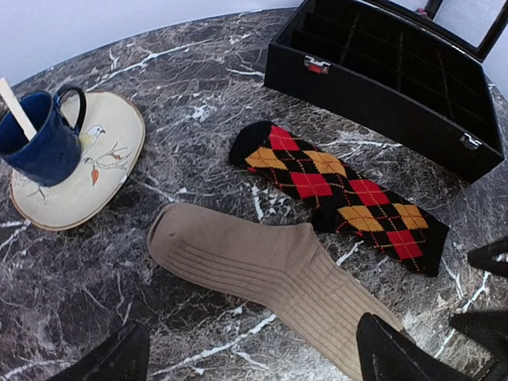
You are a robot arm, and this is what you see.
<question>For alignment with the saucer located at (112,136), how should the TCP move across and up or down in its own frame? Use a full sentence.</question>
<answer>Move the gripper 0.173 metres to the left and 0.024 metres up.</answer>
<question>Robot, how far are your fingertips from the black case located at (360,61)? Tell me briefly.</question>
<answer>The gap is 0.381 metres.</answer>
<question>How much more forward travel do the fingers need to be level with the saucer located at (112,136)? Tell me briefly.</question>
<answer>Still 0.246 metres.</answer>
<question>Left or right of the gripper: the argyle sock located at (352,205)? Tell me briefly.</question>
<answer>Pretty sure it's right.</answer>
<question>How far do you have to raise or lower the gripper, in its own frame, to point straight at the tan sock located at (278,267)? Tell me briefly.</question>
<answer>Move the gripper 0.088 metres down.</answer>
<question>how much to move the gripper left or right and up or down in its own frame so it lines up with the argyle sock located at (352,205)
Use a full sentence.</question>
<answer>Move the gripper 0.112 metres to the right and 0.044 metres down.</answer>
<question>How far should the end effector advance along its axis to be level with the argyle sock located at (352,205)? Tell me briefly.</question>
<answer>Close to 0.194 metres.</answer>
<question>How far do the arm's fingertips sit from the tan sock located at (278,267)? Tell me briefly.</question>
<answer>Around 0.172 metres, I'd say.</answer>
